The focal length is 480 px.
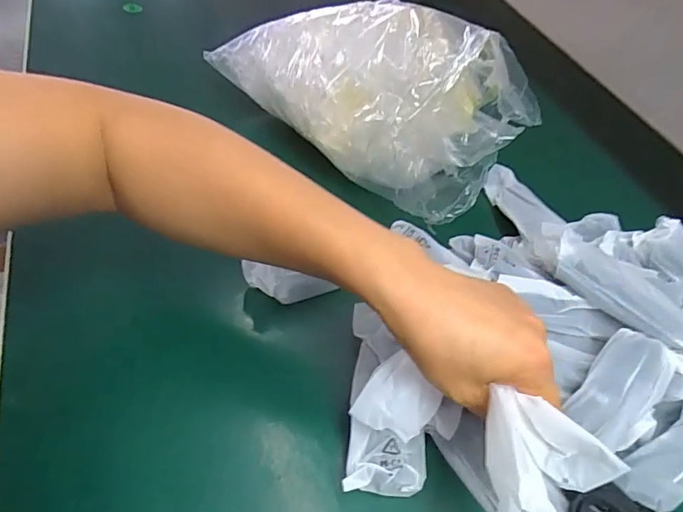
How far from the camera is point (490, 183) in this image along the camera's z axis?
0.533 m

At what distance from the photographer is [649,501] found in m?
0.293

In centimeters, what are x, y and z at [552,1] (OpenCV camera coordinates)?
(44.9, -53.8, 106.0)

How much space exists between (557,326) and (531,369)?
0.422 feet

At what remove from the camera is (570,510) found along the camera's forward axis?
27.7 cm

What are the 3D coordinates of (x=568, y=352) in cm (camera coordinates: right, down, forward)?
(16.9, 7.2, 34.6)

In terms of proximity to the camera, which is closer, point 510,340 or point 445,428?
point 510,340

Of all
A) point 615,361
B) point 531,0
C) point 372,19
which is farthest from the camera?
point 531,0

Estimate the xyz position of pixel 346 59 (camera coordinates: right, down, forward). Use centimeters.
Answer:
(0.5, -17.7, 45.5)

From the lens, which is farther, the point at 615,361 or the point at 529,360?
the point at 615,361

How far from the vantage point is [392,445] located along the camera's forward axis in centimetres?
29.5

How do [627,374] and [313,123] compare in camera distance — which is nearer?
[627,374]

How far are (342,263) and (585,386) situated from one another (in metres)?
0.195

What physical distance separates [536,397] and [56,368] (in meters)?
0.337

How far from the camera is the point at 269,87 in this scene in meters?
0.512

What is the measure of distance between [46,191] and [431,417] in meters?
0.254

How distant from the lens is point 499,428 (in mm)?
244

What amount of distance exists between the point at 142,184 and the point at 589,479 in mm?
293

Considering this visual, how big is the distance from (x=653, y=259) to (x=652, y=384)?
0.148 meters

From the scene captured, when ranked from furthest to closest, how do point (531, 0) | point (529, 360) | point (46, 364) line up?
1. point (531, 0)
2. point (46, 364)
3. point (529, 360)

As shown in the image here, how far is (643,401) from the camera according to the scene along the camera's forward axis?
31.2cm

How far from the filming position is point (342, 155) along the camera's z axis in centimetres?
47.4

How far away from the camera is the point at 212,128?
0.298 metres
